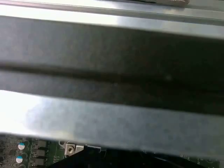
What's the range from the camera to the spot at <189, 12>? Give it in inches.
8.1 inches.
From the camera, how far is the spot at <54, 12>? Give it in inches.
It's roughly 8.2 inches from the lens.
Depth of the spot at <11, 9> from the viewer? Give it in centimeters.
Depth: 20.9 centimeters.
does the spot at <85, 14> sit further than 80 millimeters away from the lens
yes
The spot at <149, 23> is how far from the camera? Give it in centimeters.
Depth: 20.7 centimeters.
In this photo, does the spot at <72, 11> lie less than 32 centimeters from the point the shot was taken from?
yes
